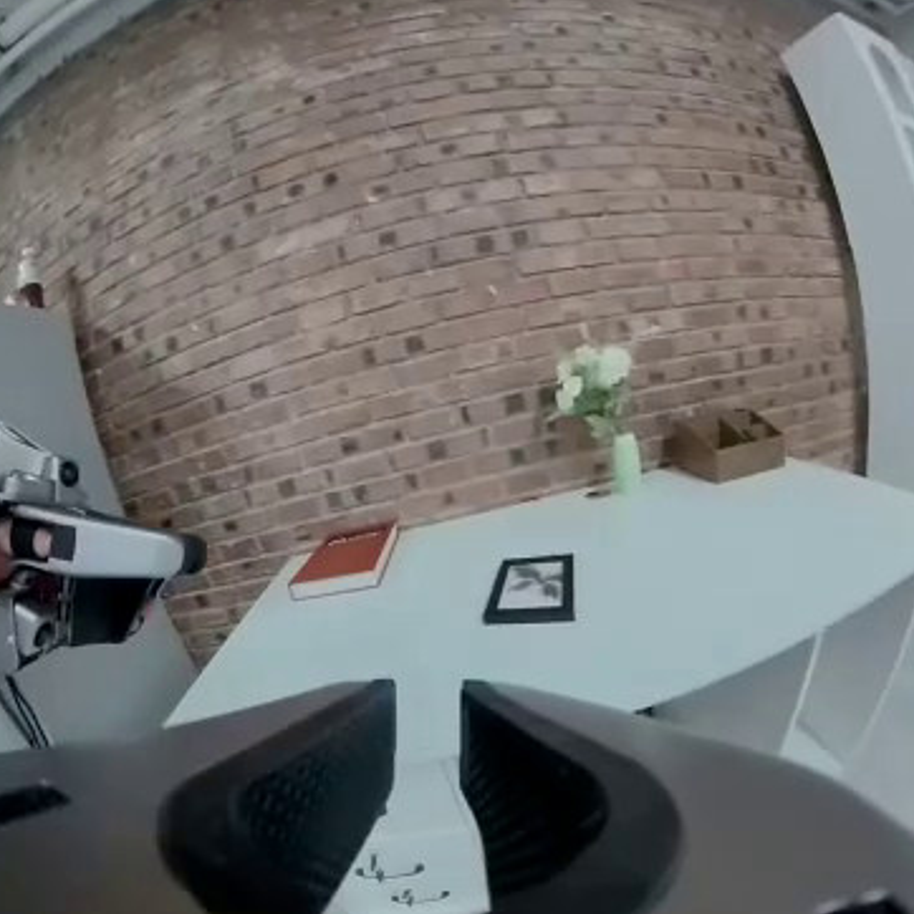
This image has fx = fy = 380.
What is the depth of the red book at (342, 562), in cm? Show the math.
Actual size ≈ 19.3 cm
Edge pixels: (295, 573), (391, 552)
Apparent size = √((391 − 295)² + (573 − 552)²) = 98 px
Distance = focal length × actual size ÷ apparent size = 380 × 19.3 ÷ 98 = 74.8 cm
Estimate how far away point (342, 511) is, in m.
0.885
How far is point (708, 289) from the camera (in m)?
0.748
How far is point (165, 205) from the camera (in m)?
0.673
